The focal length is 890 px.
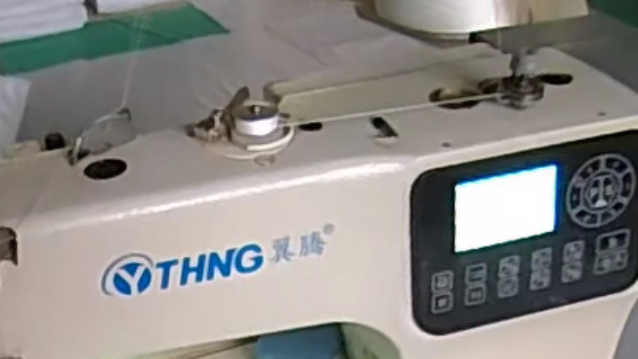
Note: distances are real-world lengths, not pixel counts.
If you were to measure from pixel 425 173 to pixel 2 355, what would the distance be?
234mm

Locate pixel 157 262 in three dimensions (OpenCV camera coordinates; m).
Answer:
(-0.081, 0.042, 0.443)

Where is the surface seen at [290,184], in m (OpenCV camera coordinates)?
(-0.015, 0.002, 0.455)

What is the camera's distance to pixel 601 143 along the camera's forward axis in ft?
1.646

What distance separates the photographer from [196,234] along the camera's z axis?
0.445 meters

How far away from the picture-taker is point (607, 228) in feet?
1.726

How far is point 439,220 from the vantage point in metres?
0.485

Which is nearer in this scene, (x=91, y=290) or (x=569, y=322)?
(x=91, y=290)

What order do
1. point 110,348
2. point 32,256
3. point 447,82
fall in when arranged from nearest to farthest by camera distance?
point 32,256 → point 110,348 → point 447,82

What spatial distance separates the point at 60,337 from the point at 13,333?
0.96 inches

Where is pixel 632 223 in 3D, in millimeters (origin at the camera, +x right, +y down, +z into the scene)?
(182, 26, 532)

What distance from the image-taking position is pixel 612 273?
53.7 centimetres

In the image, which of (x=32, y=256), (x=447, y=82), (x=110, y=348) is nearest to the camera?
(x=32, y=256)

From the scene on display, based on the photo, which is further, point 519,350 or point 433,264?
point 519,350

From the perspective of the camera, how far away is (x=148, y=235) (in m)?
0.436

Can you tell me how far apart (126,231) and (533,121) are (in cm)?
22.8

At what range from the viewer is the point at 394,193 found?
47.1 centimetres

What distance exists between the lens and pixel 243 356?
2.154ft

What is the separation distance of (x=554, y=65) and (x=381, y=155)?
0.153m

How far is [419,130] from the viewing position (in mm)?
485

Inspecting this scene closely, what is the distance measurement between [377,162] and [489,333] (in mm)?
145

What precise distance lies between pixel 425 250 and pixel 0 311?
8.77 inches

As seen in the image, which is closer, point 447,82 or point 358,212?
point 358,212
